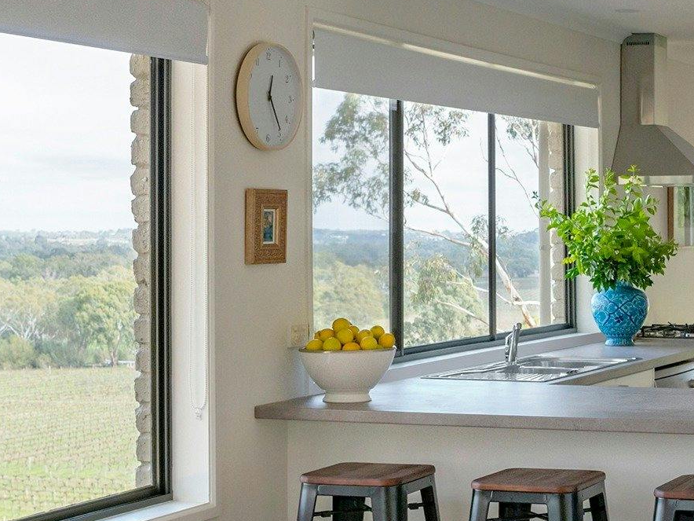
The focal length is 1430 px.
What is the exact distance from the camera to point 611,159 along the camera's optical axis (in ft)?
21.8

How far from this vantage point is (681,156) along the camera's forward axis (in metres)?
6.37

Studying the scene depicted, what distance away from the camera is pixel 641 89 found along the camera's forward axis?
6728mm

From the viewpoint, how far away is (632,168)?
20.9 feet

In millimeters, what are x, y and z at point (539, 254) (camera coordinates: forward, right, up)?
(6525, 886, 25)

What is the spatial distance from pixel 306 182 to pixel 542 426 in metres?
1.16

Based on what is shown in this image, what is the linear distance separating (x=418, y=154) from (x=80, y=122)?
1.95 metres

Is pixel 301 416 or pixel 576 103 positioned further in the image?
pixel 576 103

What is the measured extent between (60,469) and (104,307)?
1.51 ft

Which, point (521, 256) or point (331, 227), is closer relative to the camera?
point (331, 227)

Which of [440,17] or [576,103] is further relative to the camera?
[576,103]

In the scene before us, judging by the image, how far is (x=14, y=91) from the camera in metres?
3.70

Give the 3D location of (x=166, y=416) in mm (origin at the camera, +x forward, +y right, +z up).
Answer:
(4205, -516, -451)

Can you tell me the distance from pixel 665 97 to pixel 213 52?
3343 millimetres

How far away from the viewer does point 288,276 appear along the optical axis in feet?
14.9

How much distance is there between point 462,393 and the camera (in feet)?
15.2

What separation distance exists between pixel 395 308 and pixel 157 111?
1.55m

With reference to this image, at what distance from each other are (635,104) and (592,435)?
2.95m

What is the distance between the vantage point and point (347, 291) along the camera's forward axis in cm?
513

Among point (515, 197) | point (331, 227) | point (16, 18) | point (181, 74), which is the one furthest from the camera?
point (515, 197)

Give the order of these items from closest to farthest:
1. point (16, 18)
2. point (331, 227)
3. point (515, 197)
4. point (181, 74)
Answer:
point (16, 18) → point (181, 74) → point (331, 227) → point (515, 197)

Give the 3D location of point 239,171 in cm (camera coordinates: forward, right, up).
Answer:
(427, -32, 26)

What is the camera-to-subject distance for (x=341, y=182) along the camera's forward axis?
5.12 m
